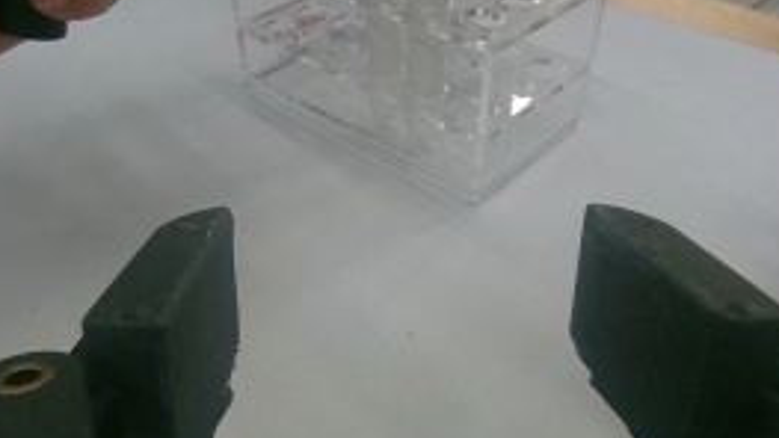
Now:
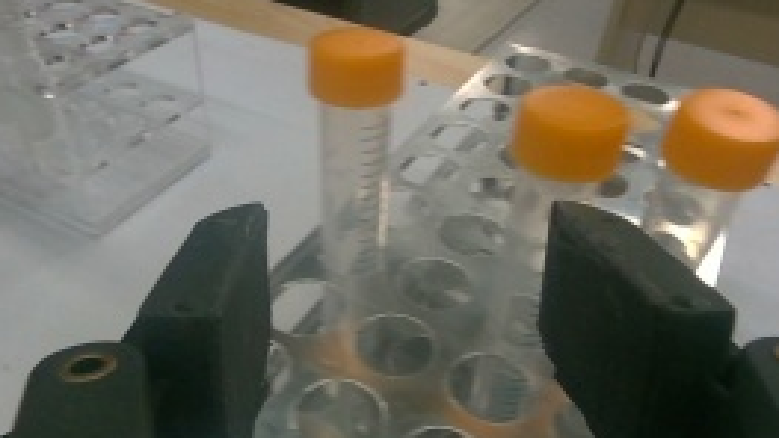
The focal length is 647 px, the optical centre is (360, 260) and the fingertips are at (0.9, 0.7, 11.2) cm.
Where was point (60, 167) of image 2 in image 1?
[442, 126]
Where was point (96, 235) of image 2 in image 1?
[474, 203]
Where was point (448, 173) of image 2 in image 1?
out of view
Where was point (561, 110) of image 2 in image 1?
out of view
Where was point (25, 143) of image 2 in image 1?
[406, 98]
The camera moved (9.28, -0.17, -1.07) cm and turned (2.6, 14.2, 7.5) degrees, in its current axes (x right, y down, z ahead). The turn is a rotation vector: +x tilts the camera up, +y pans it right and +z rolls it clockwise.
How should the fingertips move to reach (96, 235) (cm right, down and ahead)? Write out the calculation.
Match in image 1: (474, 203)
Lens distortion: small
Without the rotation = (474, 203) rotated by (-2.6, -14.2, -7.5) degrees = (306, 229)
Parallax in x = 306 − 96 = 210 px
Pixels from centre = 306 − 360 = -54 px
Depth = (focal length × move right − pixels from centre × move ahead) / parallax = (647 × 9.28 − (-54) × (-1.07)) / 210 = (6004.16 − 57.78) / 210 = 5946.38 / 210 = 28.3 cm
Right of the camera = (x − centre x) × depth / focal length = (96 − 360) × 28.3 / 647 = -11.5 cm
Down from the camera = (y − centre y) × depth / focal length = (235 − 260) × 28.3 / 647 = -1.1 cm
From the fingertips = (right, down, depth) − fingertips = (-11.5, -1.1, 28.3) − (0.9, 0.7, 11.2) = (-12.4, -1.8, 17.1) cm
Between the fingers? no
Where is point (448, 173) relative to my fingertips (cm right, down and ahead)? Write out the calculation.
Match in image 1: out of view, so can't triangulate
Depth ≈ 20.2 cm
Right of the camera = (x − centre x) × depth / focal length = (448 − 360) × 20.2 / 647 = 2.7 cm
Down from the camera = (y − centre y) × depth / focal length = (173 − 260) × 20.2 / 647 = -2.7 cm
From the fingertips = (right, down, depth) − fingertips = (2.7, -2.7, 20.2) − (0.9, 0.7, 11.2) = (1.8, -3.4, 9.0) cm
Between the fingers? no
